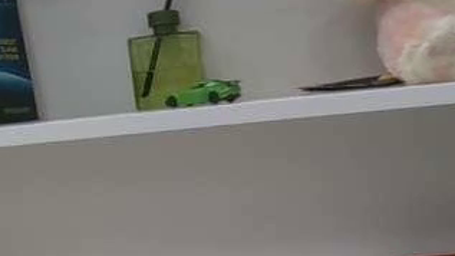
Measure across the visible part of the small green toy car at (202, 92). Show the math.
True size ~ 7.5 cm
Edge pixels: (167, 96), (240, 89)
Size in pixels = sqrt((240 - 167)**2 + (96 - 89)**2) = 73 px
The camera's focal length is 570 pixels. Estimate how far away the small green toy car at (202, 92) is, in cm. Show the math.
Distance from the camera = focal length * true size / size in pixels = 570 * 7.5 / 73 = 58.6 cm
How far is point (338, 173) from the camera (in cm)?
73.0
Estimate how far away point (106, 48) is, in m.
0.725
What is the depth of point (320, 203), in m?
0.740
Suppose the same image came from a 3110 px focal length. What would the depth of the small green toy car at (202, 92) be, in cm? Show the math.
Distance from the camera = focal length * true size / size in pixels = 3110 * 7.5 / 73 = 319.5 cm
